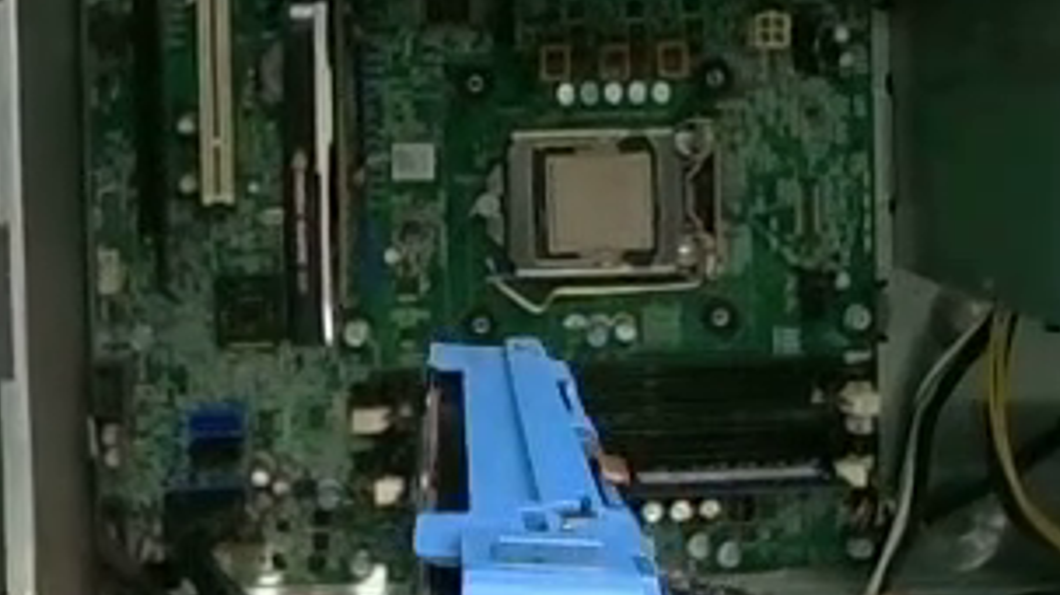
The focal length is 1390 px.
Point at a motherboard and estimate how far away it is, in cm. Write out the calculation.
Position in the image: (418, 99)
Edges: (85, 194), (876, 194)
Apparent size = 876 - 85 = 791 px
Actual size ~ 24.5 cm
Distance from the camera = focal length * actual size / apparent size = 1390 * 24.5 / 791 = 43.1 cm
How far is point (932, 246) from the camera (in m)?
0.412
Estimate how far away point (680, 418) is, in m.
0.426
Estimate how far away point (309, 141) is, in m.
0.358
